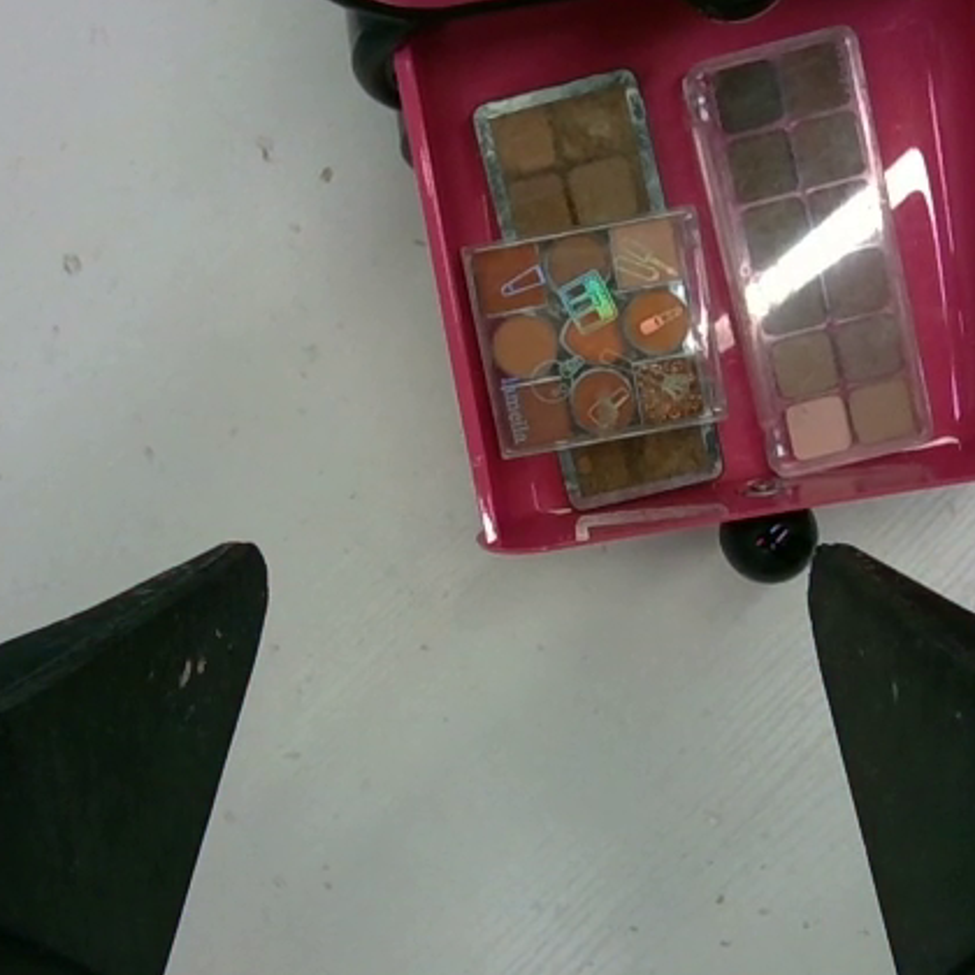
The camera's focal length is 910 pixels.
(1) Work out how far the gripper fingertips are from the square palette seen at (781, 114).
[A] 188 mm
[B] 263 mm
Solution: A
